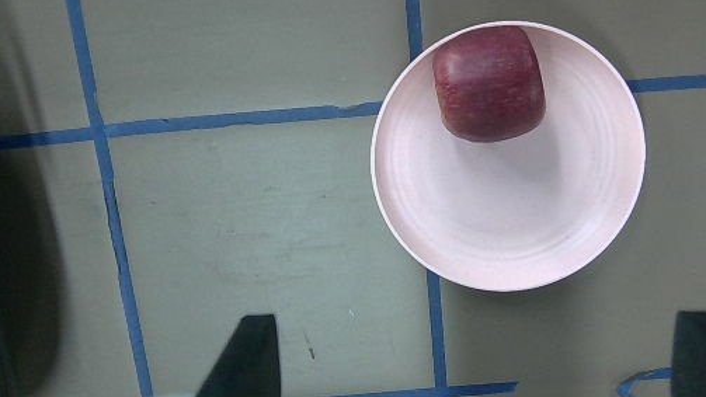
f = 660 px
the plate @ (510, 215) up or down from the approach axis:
Down
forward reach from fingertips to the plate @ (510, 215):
33.3 centimeters
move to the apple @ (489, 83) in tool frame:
Right 2.1 centimeters, up 4.1 centimeters and forward 25.6 centimeters
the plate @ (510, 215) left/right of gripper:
Right
